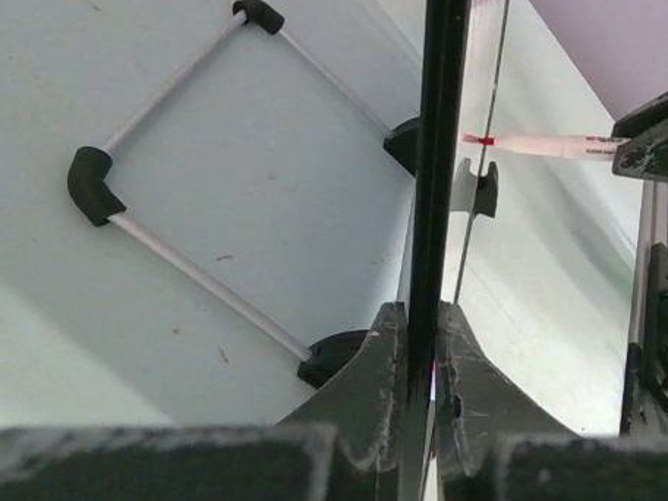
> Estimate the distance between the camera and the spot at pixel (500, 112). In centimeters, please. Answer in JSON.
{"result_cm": 47.0}
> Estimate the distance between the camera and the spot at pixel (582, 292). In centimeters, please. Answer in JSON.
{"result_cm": 43.1}
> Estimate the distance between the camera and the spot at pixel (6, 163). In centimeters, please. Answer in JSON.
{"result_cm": 20.5}
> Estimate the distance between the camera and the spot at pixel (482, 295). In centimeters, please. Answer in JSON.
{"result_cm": 34.5}
